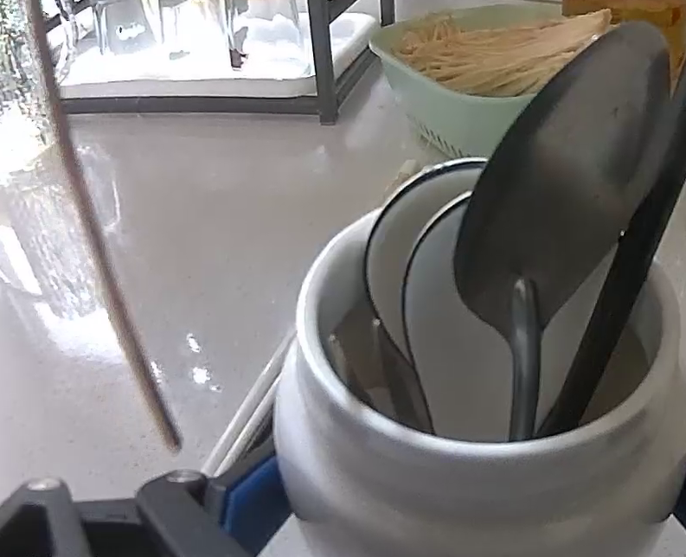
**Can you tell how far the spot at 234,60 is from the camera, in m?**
About 0.471 m

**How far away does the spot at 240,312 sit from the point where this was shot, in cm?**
About 30.5 cm

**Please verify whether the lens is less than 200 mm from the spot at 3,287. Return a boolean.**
False

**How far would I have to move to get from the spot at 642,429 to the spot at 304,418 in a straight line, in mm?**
About 51 mm

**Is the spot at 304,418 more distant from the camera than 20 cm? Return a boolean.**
False

